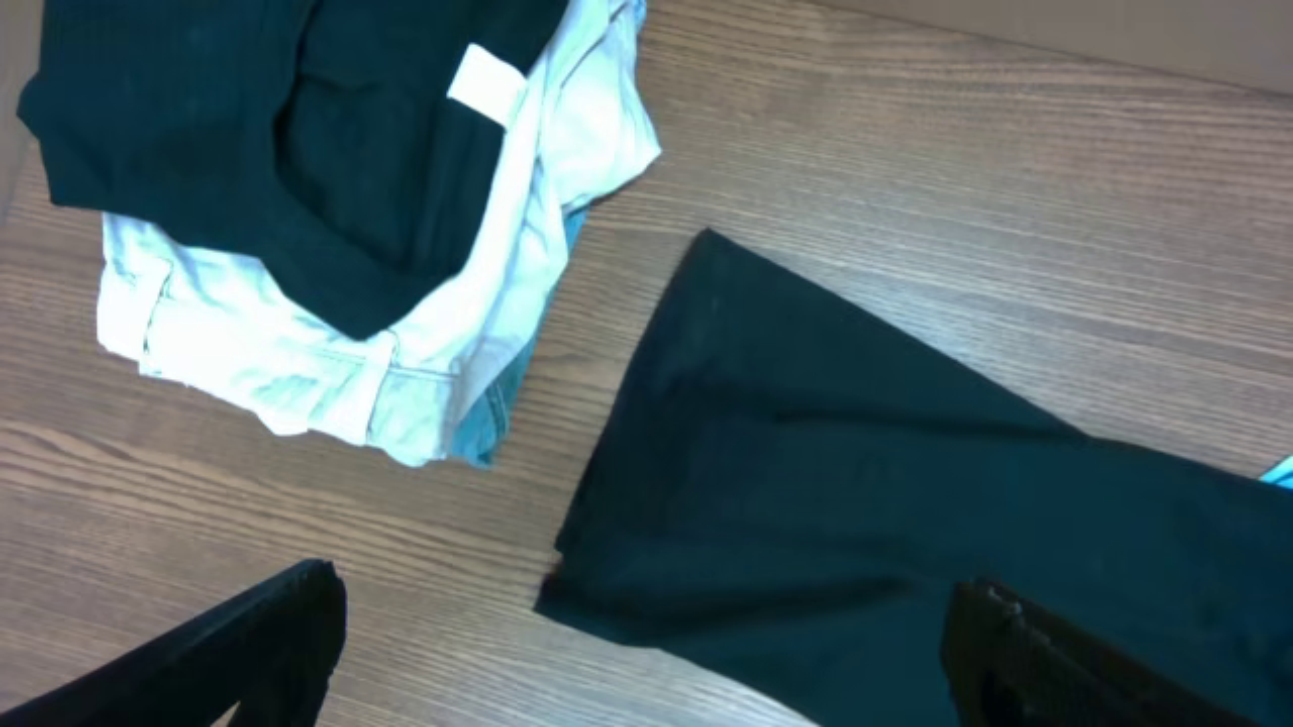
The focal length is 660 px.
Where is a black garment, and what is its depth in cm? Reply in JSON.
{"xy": [249, 122], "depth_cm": 26.7}
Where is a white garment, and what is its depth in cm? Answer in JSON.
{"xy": [199, 320], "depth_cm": 33.5}
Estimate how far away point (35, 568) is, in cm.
40.6
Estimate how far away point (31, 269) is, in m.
0.42
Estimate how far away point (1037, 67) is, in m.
0.41
